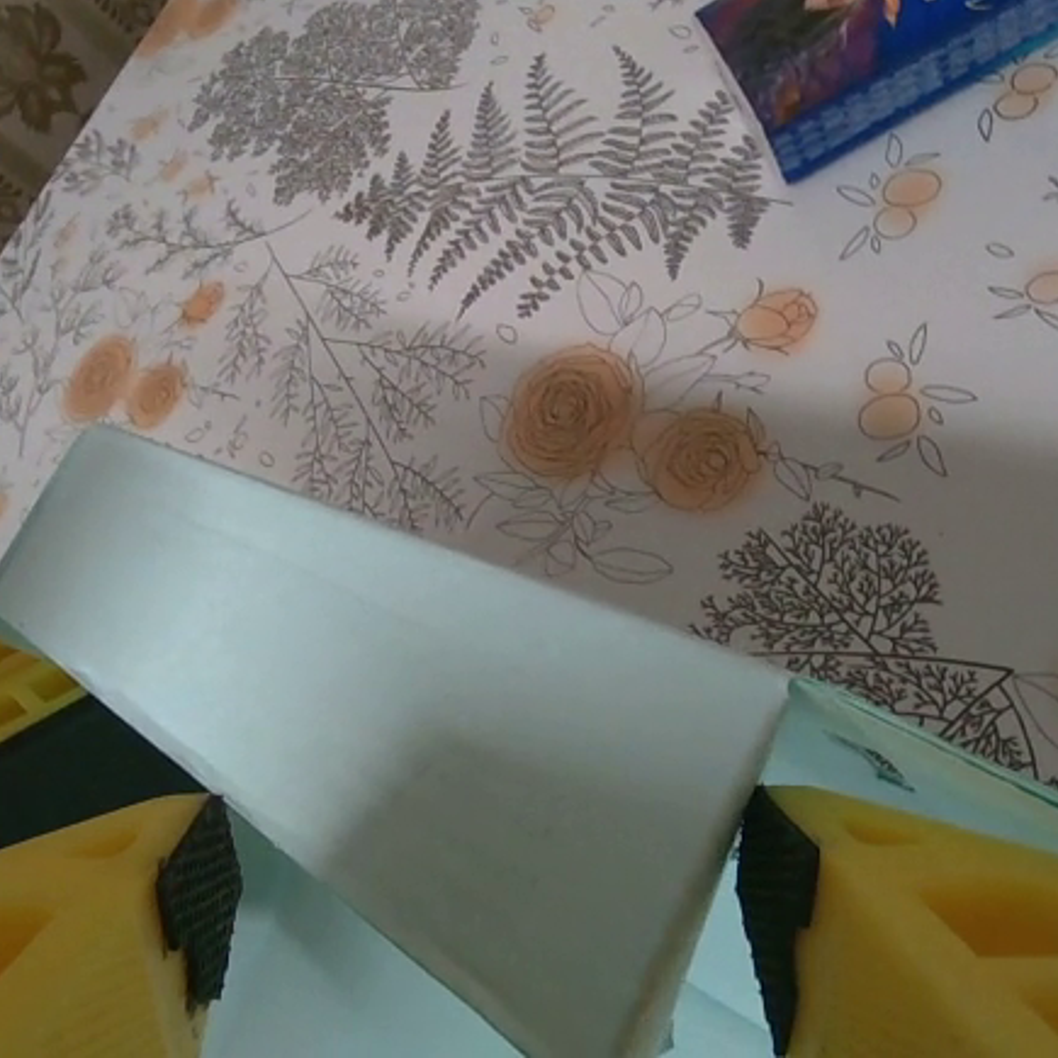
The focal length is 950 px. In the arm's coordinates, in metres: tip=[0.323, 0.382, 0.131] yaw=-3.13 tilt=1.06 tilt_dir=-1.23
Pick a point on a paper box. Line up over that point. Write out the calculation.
Paper box: pixel (487, 777)
Where the gripper would land: (488, 835)
Gap right in the picture ~ 0.001 m
Gap up in the picture ~ 0.005 m
Picture right, in the arm's axes = (cos(yaw), sin(yaw)) = (cos(-3.13), sin(-3.13)) = (-1.000, -0.012)
Picture up, in the arm's axes = (-sin(yaw), cos(yaw)) = (0.012, -1.000)
Move = gap right * picture right + gap up * picture up = 0.001 * (-1.000, -0.012) + 0.005 * (0.012, -1.000) = (-0.001, -0.005) m
Target = tip + move = (0.323, 0.382) + (-0.001, -0.005) = (0.322, 0.377) m
Length of the move = sqrt((-0.001)**2 + (-0.005)**2) = 0.005 m
Lined up to begin with (within 0.02 m)? 0.005 < 0.02, so yes
